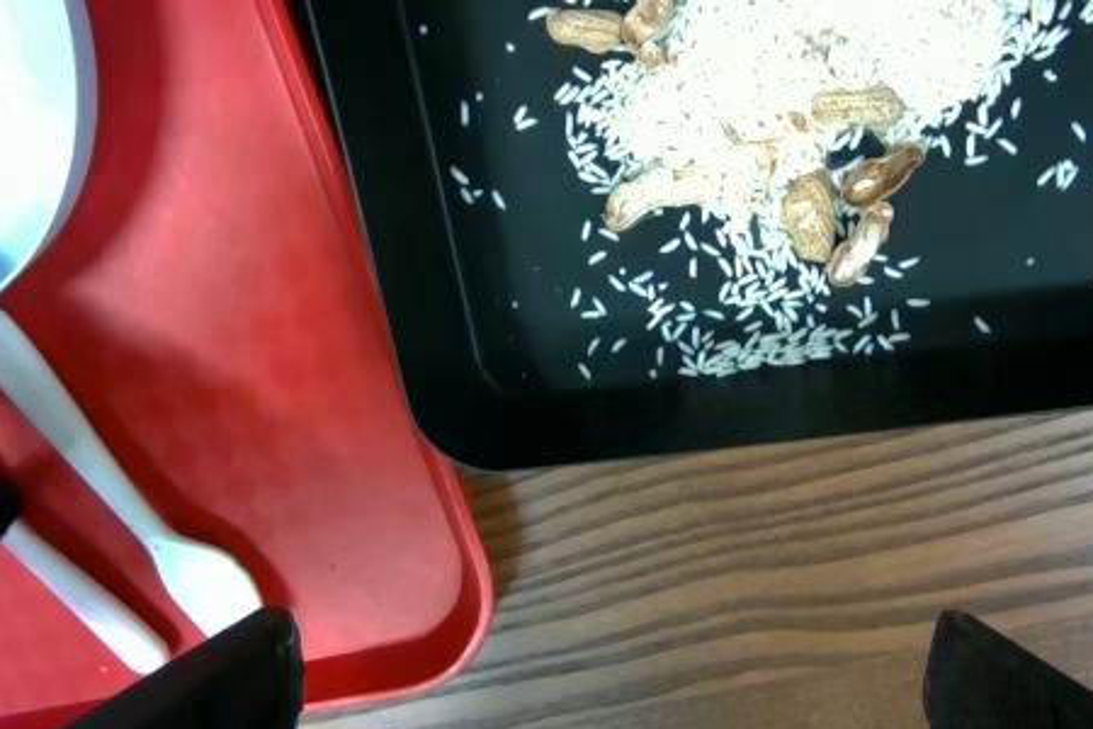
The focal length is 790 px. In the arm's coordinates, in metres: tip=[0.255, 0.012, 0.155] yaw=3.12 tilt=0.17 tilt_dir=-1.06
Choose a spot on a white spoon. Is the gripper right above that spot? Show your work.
White spoon: pixel (207, 579)
Going straight down, the gripper lands at: (660, 328)
Gap right in the picture ≈ -0.166 m
Gap up in the picture ≈ -0.100 m
Picture right, in the arm's axes = (cos(yaw), sin(yaw)) = (cos(3.12), sin(3.12)) = (-1.000, 0.022)
Picture up, in the arm's axes = (-sin(yaw), cos(yaw)) = (-0.022, -1.000)
Move = gap right · picture right + gap up · picture up = -0.166 · (-1.000, 0.022) + (-0.100) · (-0.022, -1.000) = (0.168, 0.096) m
New position = tip + move = (0.255, 0.012) + (0.168, 0.096) = (0.423, 0.108) m
Distance to move = √(0.168² + 0.096²) = 0.193 m
Lined up (within 0.02 m)? 0.193 ≥ 0.02, so no
